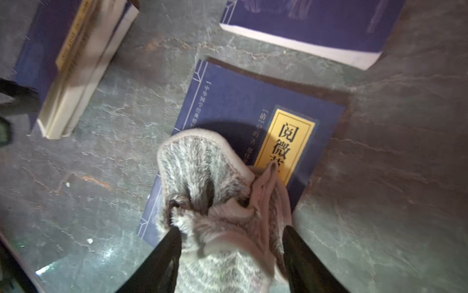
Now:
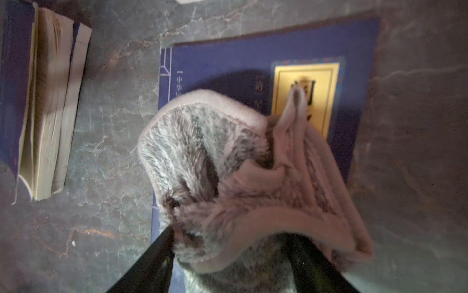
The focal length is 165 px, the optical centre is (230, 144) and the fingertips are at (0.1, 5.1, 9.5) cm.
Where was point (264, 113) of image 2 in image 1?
[260, 135]
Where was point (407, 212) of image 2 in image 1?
[329, 226]
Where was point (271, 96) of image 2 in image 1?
[269, 127]
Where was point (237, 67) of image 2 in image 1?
[251, 98]
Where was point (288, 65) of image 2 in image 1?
[285, 111]
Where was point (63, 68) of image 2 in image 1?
[106, 35]
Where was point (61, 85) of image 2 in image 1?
[98, 49]
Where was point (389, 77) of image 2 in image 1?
[343, 140]
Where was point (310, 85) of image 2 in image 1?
[295, 129]
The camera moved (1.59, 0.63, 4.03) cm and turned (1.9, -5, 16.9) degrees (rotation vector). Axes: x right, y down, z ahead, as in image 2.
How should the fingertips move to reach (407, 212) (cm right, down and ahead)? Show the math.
In image 1: (329, 226)
Lens distortion: small, but non-square pixels can throw off triangulation
Depth ~ 8.7 cm
Right of the camera ~ 9.3 cm
Down from the camera ~ 3.4 cm
From the fingertips = (right, down, depth) - fingertips = (9.3, 3.4, 8.7) - (0.1, 5.1, 9.5) = (9.2, -1.7, -0.8) cm
Would closing now pinch that exact spot? no
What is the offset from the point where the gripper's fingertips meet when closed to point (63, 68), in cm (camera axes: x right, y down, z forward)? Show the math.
In image 1: (106, 35)
Lens distortion: small
Without the rotation = (106, 35) rotated by (-1.9, 5, -16.9) degrees = (106, 84)
Shift in x = 106 - 63 = 43 px
Pixels from centre = 106 - 230 = -124 px
Depth = (focal length * move right - pixels from centre * move ahead) / shift = (165 * 1.59 - (-124) * 4.03) / 43 = (262.35 - (-499.72)) / 43 = 762.07 / 43 = 17.7 cm
Right of the camera ~ -18.0 cm
Down from the camera ~ -7.7 cm
From the fingertips = (right, down, depth) - fingertips = (-18.0, -7.7, 17.7) - (0.1, 5.1, 9.5) = (-18.1, -12.8, 8.2) cm
Would closing now pinch that exact spot? no
